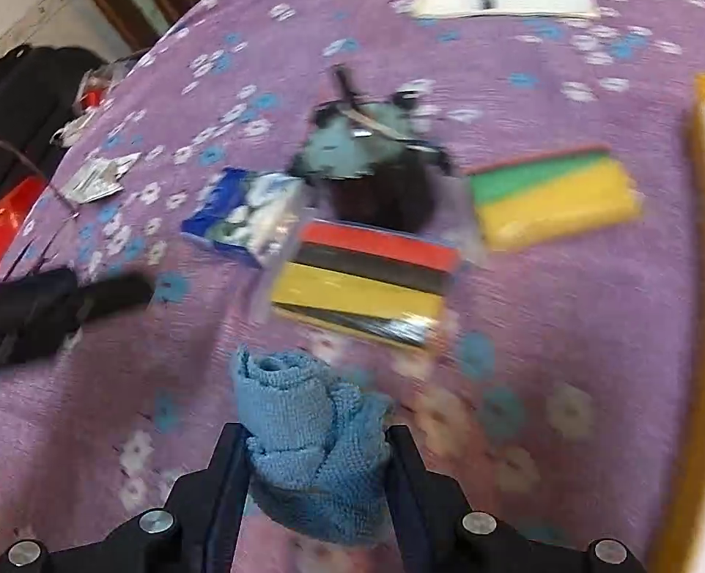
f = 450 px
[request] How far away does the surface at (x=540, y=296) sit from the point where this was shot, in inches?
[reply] The depth is 7.5 inches.
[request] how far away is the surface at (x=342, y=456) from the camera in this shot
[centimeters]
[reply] Maybe 10.6 centimeters.
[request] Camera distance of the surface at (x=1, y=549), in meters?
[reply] 0.203 meters, roughly.
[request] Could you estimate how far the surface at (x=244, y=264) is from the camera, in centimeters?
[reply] Estimated at 26.2 centimeters.
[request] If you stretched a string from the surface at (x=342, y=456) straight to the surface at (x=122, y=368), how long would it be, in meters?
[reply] Looks like 0.207 meters.
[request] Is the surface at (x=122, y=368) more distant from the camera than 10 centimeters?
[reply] Yes.
